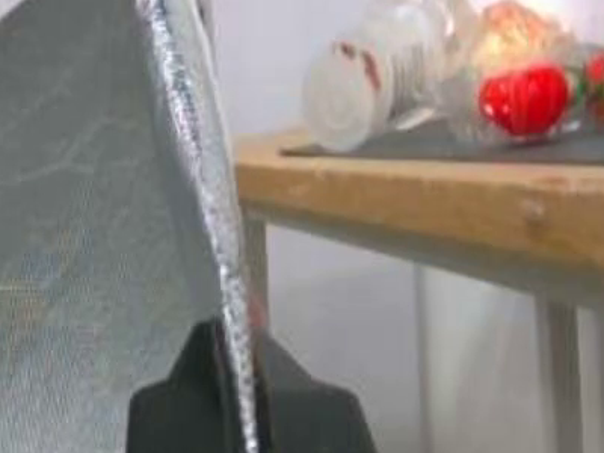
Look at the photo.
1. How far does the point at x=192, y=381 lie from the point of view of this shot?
4.7 in
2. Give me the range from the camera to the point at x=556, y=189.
11.7 in
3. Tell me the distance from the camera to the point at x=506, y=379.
55.3 in
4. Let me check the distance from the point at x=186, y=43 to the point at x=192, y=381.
2.3 in
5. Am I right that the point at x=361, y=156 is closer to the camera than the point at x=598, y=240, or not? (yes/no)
No
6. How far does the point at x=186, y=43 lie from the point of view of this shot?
6.0 in
